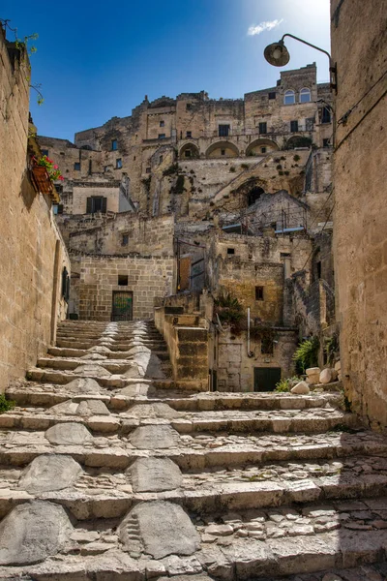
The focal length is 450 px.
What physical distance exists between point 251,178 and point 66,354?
121ft

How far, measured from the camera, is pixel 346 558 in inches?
123

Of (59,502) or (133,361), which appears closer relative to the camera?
(59,502)

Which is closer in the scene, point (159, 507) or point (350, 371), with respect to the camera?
point (159, 507)

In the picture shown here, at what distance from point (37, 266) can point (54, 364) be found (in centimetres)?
184

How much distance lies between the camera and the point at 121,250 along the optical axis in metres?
29.6

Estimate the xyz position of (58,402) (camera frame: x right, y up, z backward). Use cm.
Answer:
(-182, -151, -611)

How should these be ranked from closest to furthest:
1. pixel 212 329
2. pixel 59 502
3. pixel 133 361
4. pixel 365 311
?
pixel 59 502 < pixel 365 311 < pixel 133 361 < pixel 212 329

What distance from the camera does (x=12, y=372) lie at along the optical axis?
247 inches

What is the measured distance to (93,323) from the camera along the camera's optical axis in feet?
47.7

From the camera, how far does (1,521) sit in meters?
3.30

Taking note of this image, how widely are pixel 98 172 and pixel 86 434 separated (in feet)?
190

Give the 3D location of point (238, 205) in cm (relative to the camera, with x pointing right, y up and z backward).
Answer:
(421, 792, -4228)

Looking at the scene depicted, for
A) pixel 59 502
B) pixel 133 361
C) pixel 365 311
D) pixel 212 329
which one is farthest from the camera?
pixel 212 329

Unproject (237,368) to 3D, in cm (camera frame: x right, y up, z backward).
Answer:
(195, -345, -2003)

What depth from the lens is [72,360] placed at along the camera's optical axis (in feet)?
28.2

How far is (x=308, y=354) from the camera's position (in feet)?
51.3

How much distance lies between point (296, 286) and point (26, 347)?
1669 centimetres

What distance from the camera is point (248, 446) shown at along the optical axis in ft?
15.5

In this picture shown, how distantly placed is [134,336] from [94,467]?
814 cm

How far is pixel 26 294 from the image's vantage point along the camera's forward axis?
23.1 ft

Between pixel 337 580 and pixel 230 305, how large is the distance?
19087mm
